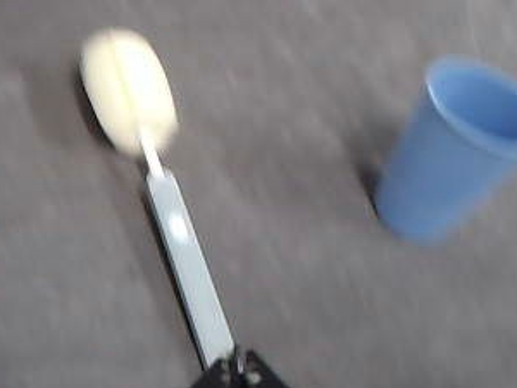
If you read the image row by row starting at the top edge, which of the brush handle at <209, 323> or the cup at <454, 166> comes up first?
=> the cup
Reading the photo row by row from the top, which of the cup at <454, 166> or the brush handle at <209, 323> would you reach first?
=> the cup
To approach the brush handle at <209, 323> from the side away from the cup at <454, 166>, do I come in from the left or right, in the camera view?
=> left
